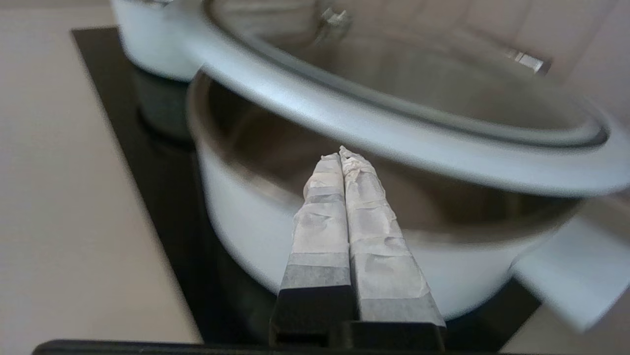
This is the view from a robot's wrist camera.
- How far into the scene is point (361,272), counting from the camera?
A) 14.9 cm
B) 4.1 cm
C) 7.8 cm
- C) 7.8 cm
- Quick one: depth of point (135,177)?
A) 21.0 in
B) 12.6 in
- B) 12.6 in
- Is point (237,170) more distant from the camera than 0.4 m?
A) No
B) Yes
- A) No
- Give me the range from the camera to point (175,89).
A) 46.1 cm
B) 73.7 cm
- A) 46.1 cm
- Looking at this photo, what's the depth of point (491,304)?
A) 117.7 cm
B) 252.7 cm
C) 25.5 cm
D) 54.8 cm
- C) 25.5 cm
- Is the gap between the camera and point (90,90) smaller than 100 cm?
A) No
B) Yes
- B) Yes
